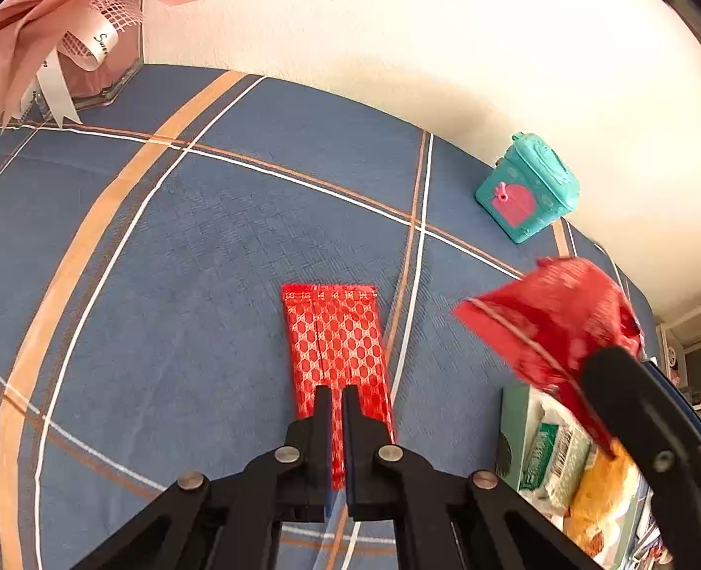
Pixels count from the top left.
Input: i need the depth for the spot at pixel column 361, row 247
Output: 21.8cm
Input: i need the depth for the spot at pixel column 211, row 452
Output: 13.6cm
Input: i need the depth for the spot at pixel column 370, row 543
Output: 13.8cm
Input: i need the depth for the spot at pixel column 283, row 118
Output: 25.6cm
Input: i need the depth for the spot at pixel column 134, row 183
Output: 18.3cm
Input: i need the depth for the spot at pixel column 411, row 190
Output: 26.2cm
